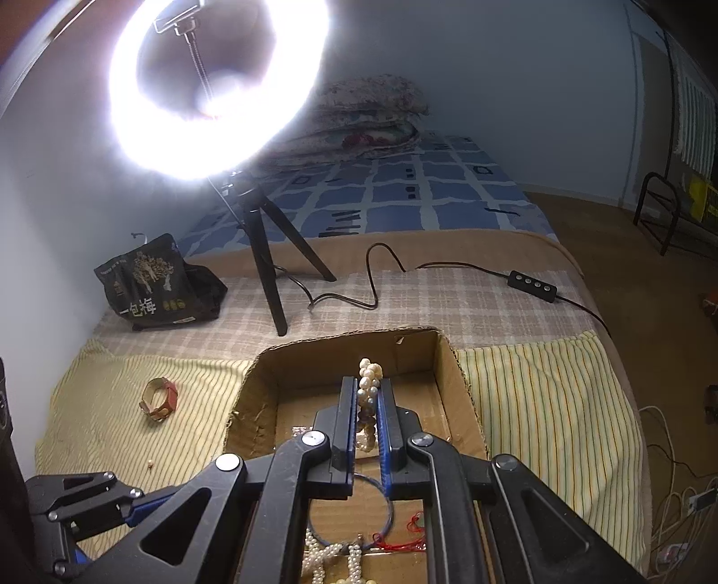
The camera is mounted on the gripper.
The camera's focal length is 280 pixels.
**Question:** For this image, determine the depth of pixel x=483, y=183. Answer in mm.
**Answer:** ~639 mm

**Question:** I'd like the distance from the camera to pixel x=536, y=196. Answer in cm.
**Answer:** ~127.6 cm

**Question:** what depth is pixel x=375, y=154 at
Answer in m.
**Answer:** ~0.895 m

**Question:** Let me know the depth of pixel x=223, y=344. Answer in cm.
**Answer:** ~33.7 cm

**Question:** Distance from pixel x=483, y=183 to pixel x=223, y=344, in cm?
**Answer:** ~71.5 cm

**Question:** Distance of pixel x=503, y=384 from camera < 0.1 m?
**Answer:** No

